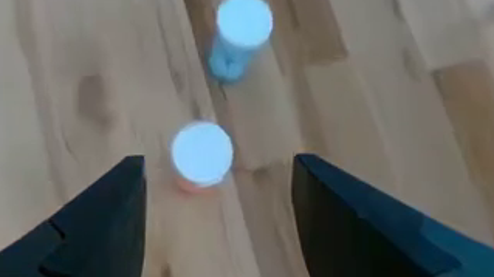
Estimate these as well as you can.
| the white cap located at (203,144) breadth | 0.026 m. |
